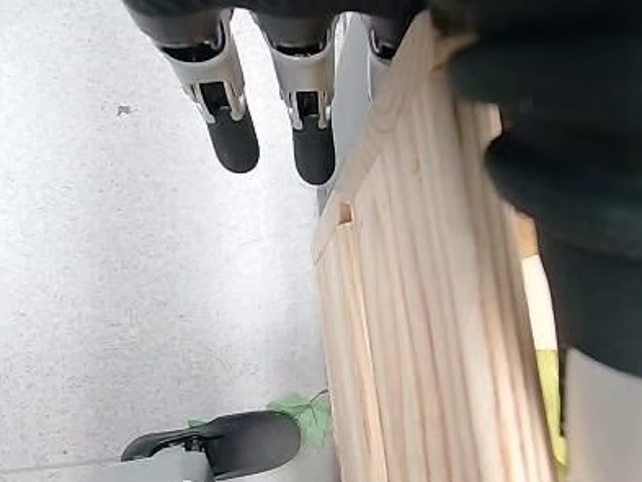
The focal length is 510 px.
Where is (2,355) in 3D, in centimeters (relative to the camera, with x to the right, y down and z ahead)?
(-36.5, 13.6, 63.1)

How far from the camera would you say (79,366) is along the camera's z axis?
0.634 meters

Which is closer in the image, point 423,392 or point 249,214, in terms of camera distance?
point 423,392

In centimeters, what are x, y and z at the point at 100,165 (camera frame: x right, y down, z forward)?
(-27.1, -8.8, 70.7)

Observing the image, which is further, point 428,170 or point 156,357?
point 156,357

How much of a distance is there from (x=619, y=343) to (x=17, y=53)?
0.824 metres

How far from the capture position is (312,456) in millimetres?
634

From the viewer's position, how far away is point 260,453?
0.545 meters

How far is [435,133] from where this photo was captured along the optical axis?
8.5 centimetres

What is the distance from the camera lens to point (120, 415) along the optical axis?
2.041ft

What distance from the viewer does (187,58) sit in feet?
0.451

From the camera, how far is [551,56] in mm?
53

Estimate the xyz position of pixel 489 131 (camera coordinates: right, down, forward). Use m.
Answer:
(0.026, -0.017, 0.081)

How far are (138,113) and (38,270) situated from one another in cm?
23.4

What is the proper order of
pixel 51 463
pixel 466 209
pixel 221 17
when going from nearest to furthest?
pixel 466 209
pixel 221 17
pixel 51 463

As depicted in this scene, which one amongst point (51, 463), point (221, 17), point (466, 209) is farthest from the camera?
point (51, 463)

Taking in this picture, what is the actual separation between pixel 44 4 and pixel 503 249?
832mm

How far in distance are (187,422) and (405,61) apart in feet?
2.011

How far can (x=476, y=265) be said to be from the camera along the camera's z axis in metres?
0.078

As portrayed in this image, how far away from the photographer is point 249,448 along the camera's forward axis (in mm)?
537

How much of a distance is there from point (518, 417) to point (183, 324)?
2.061 ft

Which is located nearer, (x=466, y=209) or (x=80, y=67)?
(x=466, y=209)
